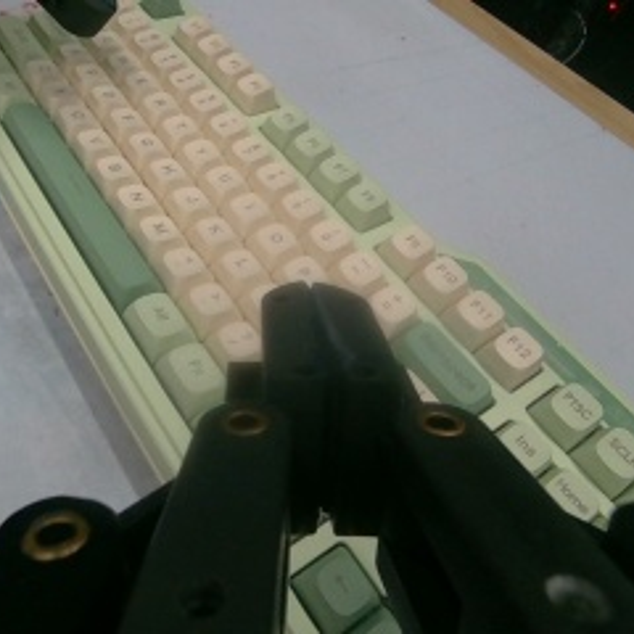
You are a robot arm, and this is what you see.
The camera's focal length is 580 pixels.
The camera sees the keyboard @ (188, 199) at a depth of 9.0 inches.
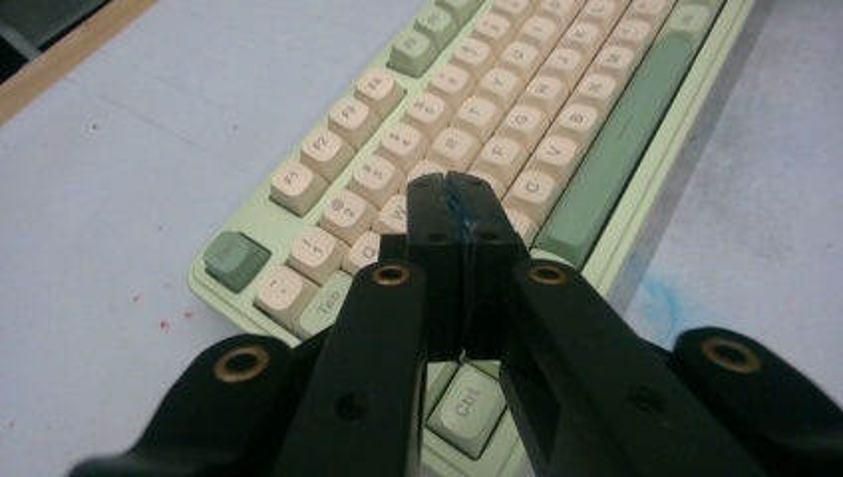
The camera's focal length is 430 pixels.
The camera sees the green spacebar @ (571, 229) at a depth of 5.9 inches.
